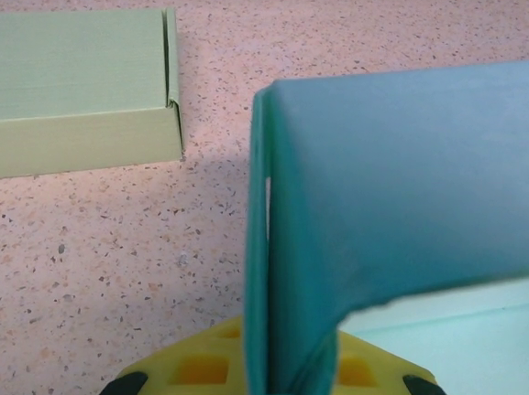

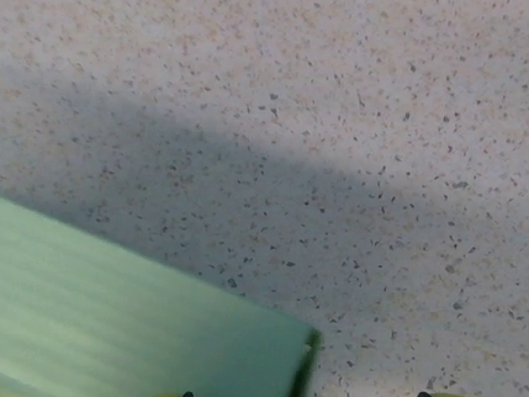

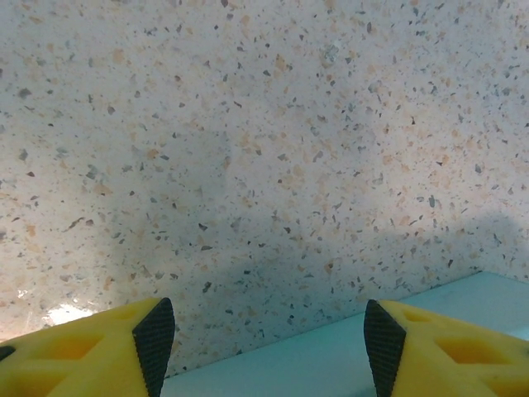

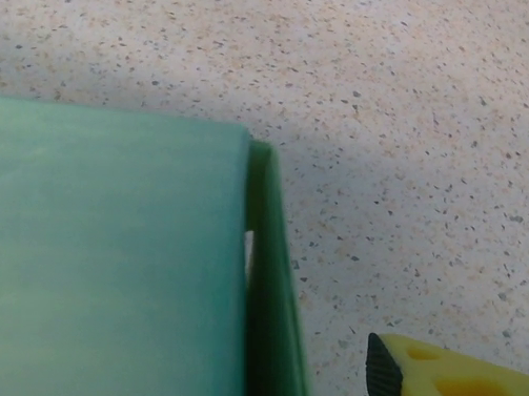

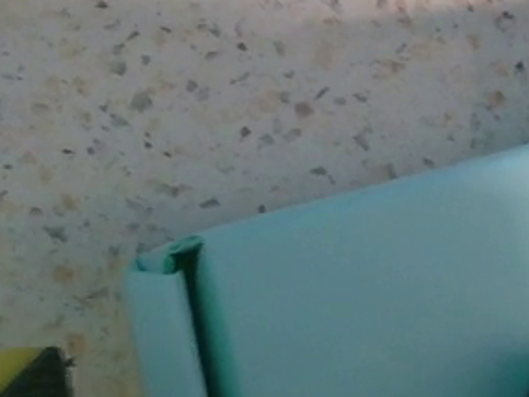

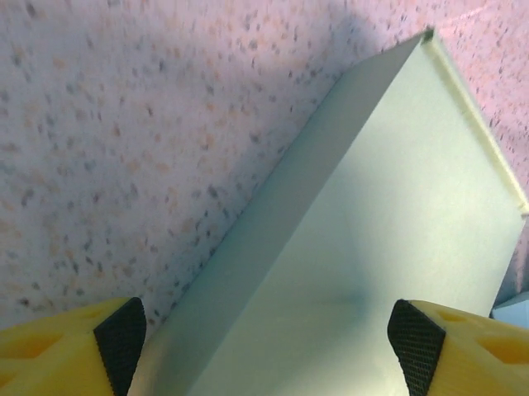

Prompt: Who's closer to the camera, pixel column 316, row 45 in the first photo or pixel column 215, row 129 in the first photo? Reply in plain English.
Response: That's pixel column 215, row 129 in the first photo.

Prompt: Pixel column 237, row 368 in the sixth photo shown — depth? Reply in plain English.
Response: Close to 3.2 in.

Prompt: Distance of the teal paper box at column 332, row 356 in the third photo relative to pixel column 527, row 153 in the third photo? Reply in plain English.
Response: My estimate is 4.9 in.

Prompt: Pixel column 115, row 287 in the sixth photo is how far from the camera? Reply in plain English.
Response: 3.9 in, roughly.

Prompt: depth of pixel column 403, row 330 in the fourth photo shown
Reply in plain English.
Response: Roughly 7.0 in from the viewpoint.

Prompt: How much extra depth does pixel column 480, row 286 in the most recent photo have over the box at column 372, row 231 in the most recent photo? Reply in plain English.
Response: By about 1.2 in.

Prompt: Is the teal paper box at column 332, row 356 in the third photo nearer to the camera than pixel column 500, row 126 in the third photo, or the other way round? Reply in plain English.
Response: Pretty sure it's the teal paper box at column 332, row 356 in the third photo.

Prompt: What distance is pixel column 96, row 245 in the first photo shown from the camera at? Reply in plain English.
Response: The camera is 7.5 in from pixel column 96, row 245 in the first photo shown.

